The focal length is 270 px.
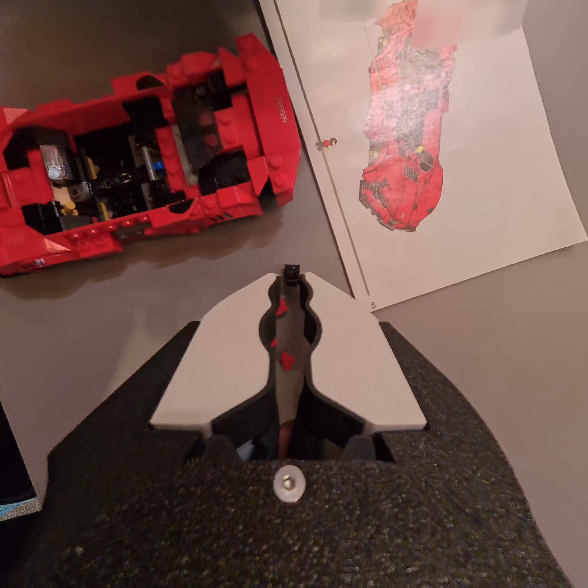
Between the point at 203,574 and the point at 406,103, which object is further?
the point at 406,103

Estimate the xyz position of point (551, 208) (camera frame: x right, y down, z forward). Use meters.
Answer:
(0.139, -0.046, 0.148)

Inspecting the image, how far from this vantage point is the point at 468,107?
0.145 meters

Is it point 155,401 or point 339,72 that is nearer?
point 155,401

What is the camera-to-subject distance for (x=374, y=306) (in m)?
0.151

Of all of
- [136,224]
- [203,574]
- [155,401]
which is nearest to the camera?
[203,574]

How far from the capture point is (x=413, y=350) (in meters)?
0.084

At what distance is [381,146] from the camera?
14.6 centimetres

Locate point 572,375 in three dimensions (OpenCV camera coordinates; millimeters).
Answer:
(158, 46, 155)

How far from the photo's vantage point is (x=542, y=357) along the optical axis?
0.154 m

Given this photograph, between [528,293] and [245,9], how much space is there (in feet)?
0.698

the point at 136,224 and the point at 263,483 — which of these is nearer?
the point at 263,483

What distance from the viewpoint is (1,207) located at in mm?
120

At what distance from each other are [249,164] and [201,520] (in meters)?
0.116

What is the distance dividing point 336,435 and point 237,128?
0.122 meters

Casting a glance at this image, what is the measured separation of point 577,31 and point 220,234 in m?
0.215

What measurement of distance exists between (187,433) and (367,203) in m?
0.133

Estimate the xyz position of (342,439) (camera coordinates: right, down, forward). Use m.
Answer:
(0.013, 0.037, 0.070)

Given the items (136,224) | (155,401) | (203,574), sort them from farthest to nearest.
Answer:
(136,224), (155,401), (203,574)

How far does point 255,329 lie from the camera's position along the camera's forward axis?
3.59 inches

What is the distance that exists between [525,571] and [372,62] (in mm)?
192

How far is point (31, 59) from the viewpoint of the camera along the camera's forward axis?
14.1 centimetres

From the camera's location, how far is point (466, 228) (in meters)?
0.149
